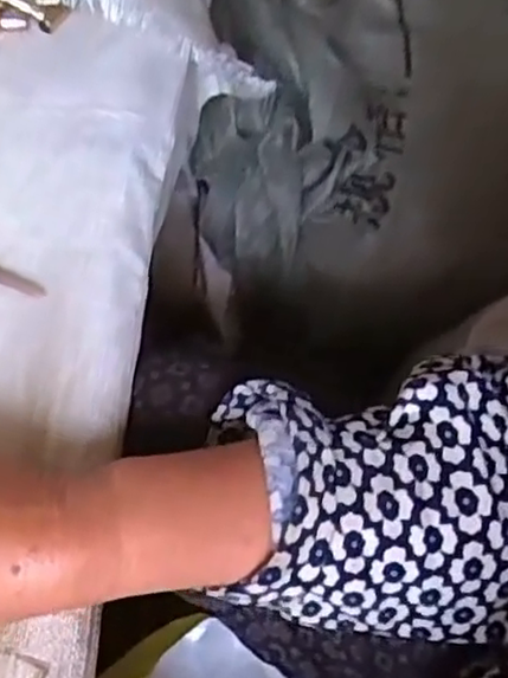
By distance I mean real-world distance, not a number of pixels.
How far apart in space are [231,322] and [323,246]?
103 millimetres

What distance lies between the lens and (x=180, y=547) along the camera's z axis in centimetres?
31.3

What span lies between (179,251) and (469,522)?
0.48m

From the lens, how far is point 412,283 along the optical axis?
774mm

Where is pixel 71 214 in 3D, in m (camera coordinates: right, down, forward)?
(-0.097, -0.065, 0.422)

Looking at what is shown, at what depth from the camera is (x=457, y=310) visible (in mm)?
802

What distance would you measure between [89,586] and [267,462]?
8.9cm

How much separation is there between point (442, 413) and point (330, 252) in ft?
1.29

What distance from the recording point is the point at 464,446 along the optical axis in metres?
0.35

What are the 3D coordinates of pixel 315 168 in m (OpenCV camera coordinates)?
(0.047, -0.142, 0.726)

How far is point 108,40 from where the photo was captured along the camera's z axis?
48.0cm

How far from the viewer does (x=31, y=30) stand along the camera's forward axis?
0.49 meters

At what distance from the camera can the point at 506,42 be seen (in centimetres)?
87.4

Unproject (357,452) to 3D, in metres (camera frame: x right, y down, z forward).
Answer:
(0.042, 0.049, 0.349)

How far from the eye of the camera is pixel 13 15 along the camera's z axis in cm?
48.7

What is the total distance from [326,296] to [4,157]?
379mm

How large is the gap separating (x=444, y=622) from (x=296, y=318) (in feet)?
1.40

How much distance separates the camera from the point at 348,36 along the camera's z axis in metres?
0.78
